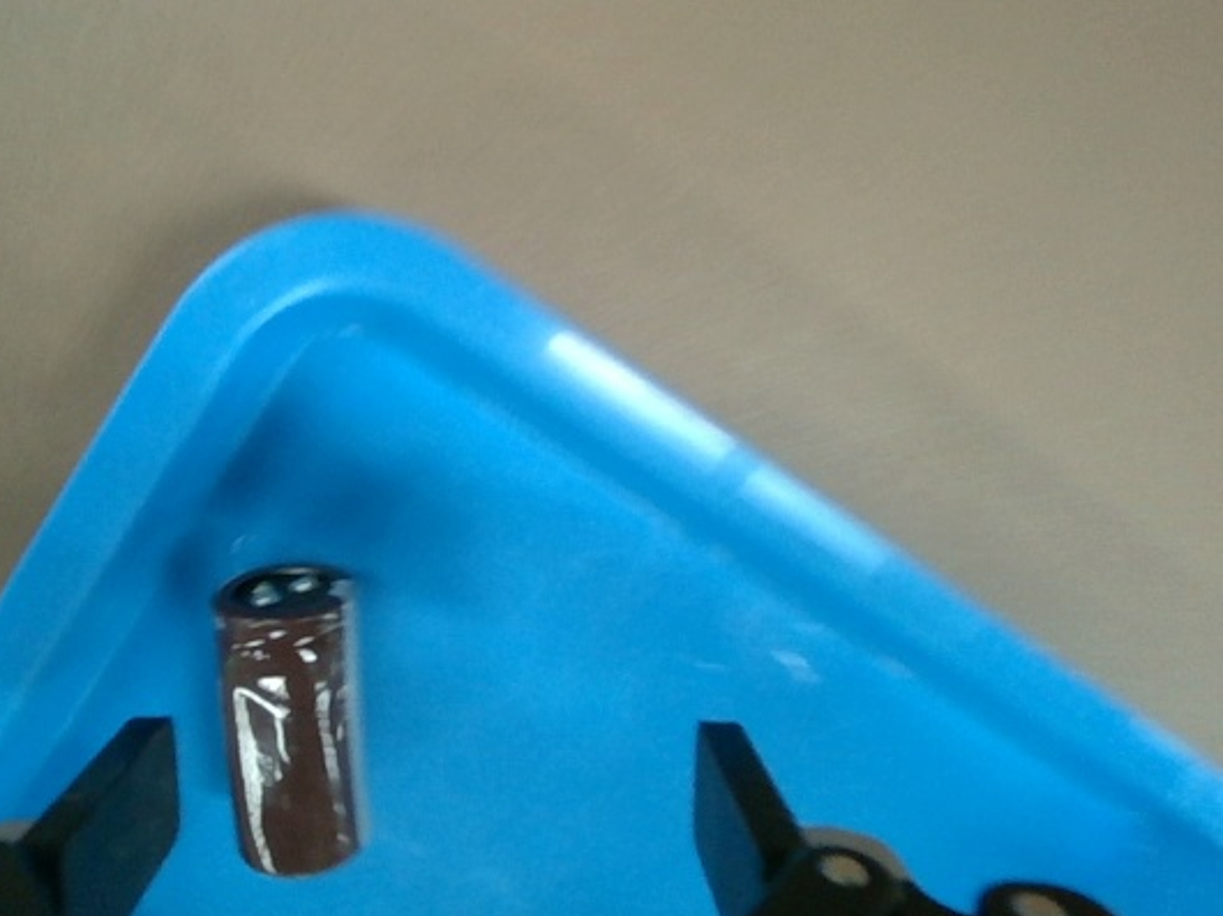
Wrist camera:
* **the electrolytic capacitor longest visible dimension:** 6.0 cm
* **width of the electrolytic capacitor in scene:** 2.4 cm
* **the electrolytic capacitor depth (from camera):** 16.6 cm
